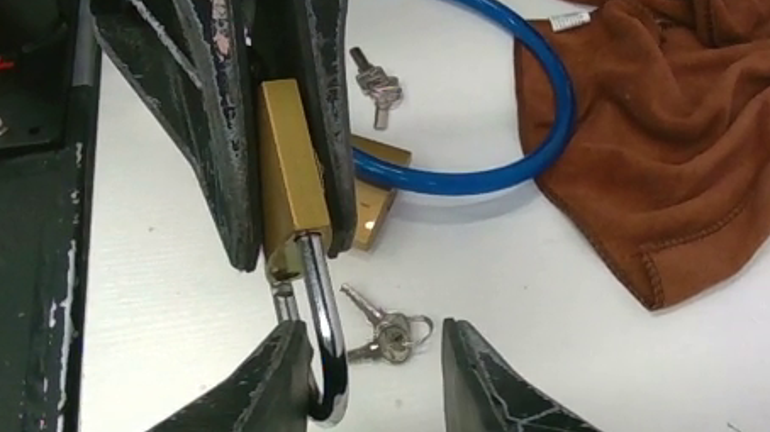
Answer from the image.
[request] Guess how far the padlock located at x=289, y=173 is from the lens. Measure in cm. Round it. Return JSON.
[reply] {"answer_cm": 14}
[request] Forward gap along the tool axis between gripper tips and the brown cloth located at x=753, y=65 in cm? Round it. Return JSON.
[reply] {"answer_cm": 27}
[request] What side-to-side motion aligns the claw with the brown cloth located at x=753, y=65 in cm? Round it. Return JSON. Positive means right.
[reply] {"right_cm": 22}
